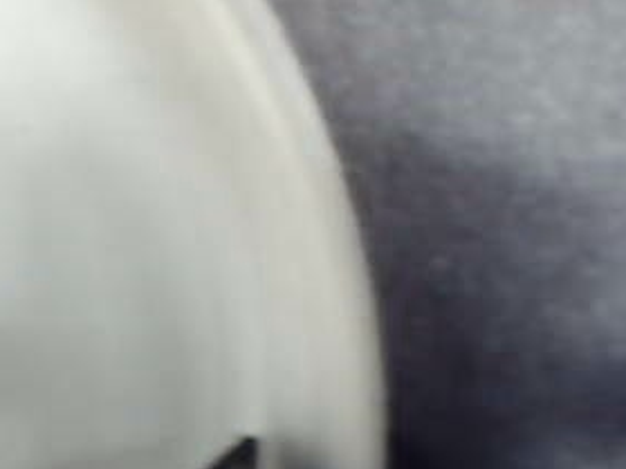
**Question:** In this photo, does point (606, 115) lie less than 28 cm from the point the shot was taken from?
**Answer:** Yep

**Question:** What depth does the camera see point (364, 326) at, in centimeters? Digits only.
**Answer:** 13.3

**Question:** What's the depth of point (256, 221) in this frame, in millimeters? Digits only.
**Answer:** 131

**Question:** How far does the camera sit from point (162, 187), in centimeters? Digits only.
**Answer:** 13.2

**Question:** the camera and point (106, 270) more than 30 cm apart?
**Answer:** Nope

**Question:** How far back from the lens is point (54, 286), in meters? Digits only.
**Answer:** 0.137

